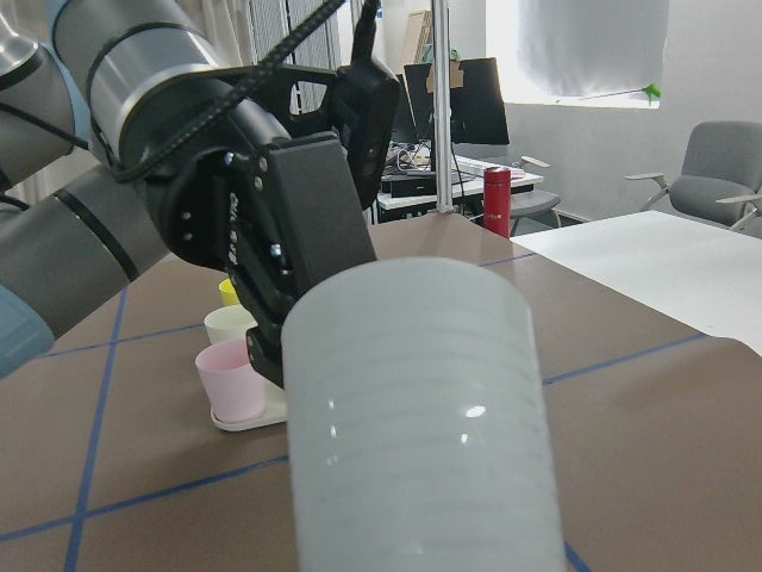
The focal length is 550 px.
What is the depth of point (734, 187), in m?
2.310
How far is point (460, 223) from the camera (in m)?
1.362
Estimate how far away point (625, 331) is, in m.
0.793
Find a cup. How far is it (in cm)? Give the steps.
Pixel: (233, 387)
Endpoints: (219, 342), (247, 420)
Span in the image = sqrt((247 - 219)^2 + (420 - 342)^2) = 83 px
Real span ≈ 10.0 cm
Depth = focal length * real span / span in the image = 550 * 10.0 / 83 = 66.3 cm
